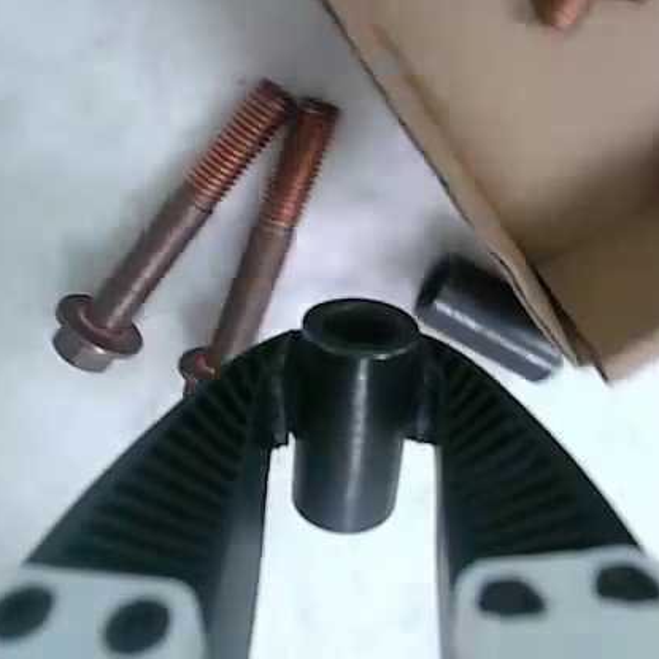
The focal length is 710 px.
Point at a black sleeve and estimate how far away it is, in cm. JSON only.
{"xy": [356, 435], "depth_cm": 11.8}
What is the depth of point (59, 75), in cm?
15.4
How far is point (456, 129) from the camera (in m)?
0.158
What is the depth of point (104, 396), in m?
0.182
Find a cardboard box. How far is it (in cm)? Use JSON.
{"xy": [500, 137], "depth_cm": 16.0}
